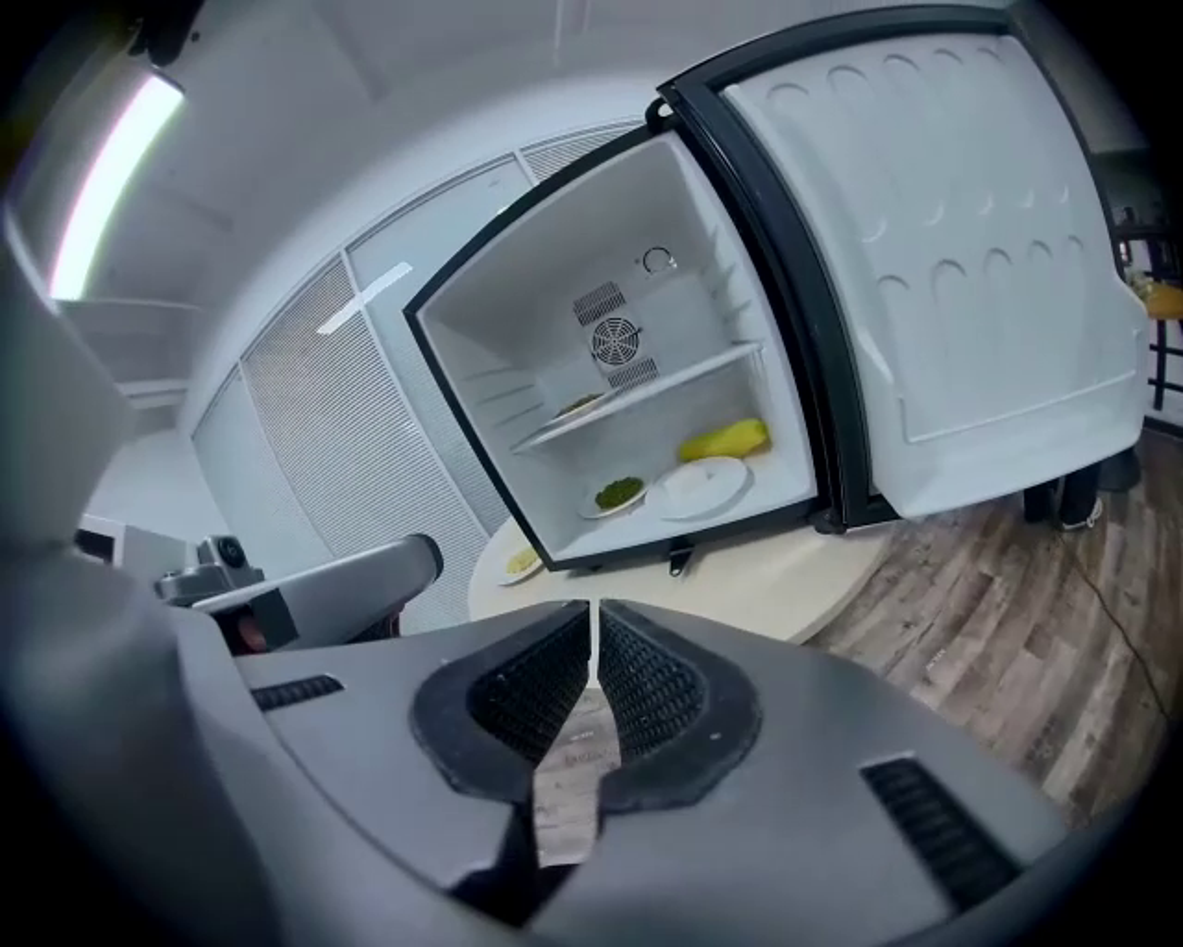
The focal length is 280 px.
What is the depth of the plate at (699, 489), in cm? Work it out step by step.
Actual size ~ 14.9 cm
Edges: (649, 501), (749, 476)
Size in pixels = sqrt((749 - 649)**2 + (501 - 476)**2) = 103 px
Depth = focal length * actual size / size in pixels = 280 * 14.9 / 103 = 40.5 cm
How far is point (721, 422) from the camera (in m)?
0.462
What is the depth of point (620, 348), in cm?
45.4
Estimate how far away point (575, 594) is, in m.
0.406
